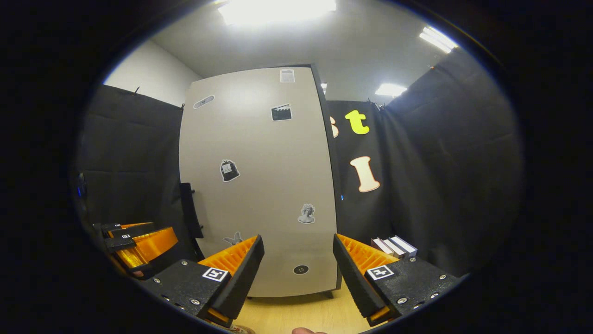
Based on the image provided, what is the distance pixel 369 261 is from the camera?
0.268 feet

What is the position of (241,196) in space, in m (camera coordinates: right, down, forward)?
(-0.122, 0.065, 0.300)

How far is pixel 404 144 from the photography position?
892mm

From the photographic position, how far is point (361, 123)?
117.9cm

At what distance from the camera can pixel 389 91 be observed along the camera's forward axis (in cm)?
230.3

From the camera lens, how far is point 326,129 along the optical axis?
1.098 feet

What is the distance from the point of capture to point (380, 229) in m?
0.85

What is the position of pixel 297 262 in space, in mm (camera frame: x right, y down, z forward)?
(0, 259, 303)

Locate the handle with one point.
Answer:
[191, 211]

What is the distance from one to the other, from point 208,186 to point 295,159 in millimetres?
210

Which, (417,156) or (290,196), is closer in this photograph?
(290,196)

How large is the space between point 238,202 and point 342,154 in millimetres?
916

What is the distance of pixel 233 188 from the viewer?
0.30m

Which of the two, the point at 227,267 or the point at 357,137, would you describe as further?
the point at 357,137

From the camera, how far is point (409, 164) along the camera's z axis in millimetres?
835

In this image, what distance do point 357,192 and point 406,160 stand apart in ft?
1.54

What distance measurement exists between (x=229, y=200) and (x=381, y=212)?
0.98m

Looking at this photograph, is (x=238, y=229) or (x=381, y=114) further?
(x=381, y=114)
